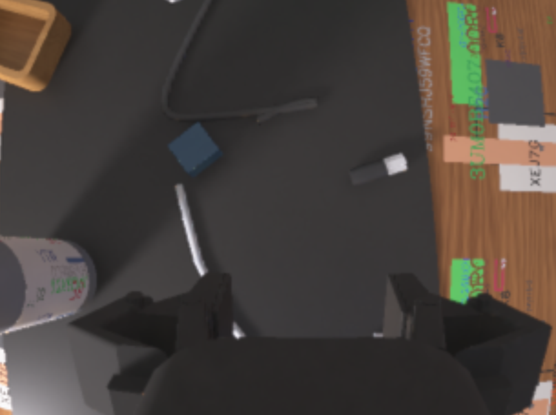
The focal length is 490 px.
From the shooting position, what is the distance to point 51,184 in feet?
1.168

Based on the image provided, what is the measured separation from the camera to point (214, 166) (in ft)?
1.156

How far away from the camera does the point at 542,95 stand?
35.0 cm

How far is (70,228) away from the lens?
35.3 cm

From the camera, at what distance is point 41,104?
36.2 cm

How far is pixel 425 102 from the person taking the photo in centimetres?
35.3

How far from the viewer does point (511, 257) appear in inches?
13.44
